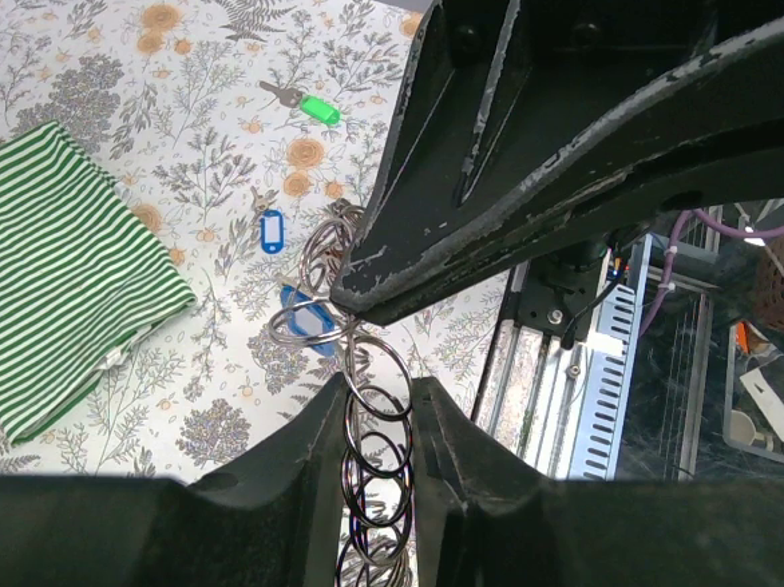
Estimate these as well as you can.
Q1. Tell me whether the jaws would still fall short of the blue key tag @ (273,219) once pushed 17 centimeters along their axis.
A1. Yes.

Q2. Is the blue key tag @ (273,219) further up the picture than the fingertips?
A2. Yes.

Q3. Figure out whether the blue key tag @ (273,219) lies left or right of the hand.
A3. Left.

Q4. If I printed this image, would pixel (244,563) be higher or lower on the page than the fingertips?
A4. Lower.

